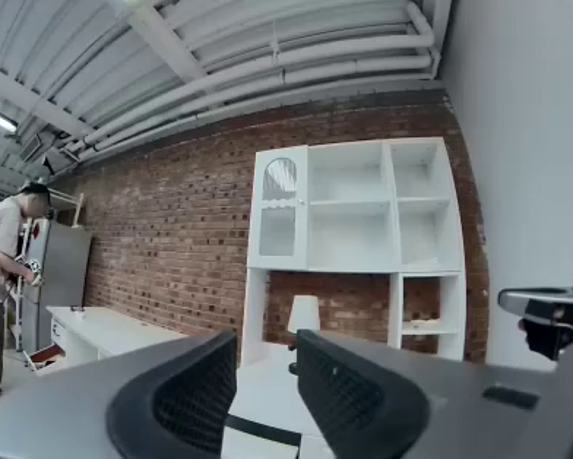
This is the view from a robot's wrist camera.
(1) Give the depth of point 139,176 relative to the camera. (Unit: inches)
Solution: 78.2
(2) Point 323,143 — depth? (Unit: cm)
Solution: 148.4
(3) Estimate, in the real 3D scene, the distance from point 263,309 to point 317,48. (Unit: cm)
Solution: 162.4
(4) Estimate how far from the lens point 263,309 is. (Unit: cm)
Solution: 126.4
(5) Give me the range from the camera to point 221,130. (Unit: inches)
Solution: 70.5
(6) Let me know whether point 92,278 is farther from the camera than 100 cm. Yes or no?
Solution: yes
